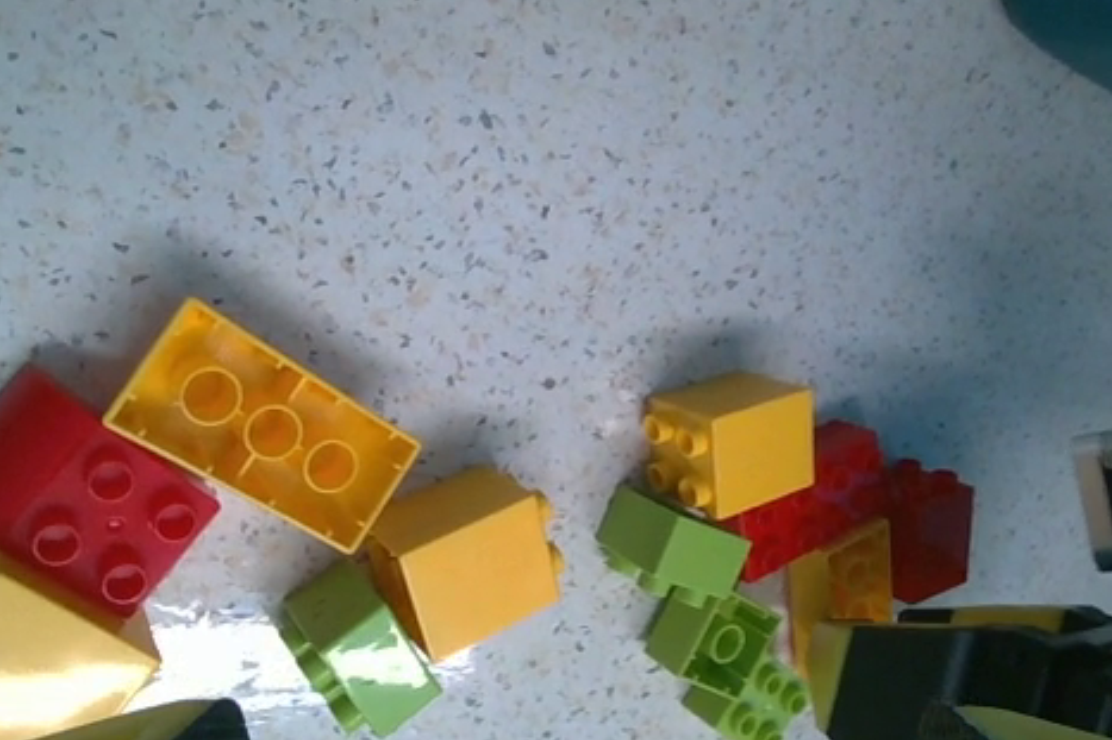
Q: Which of the lime green lego at (339, 626) or the green brick at (715, 643) would a right-to-left scan of the image pass over first?
A: The green brick
Q: If you tore the picture into two strips with a vertical tear separating the lime green lego at (339, 626) from the green brick at (715, 643), which strip would the lime green lego at (339, 626) be on, the left or right strip?
A: Left
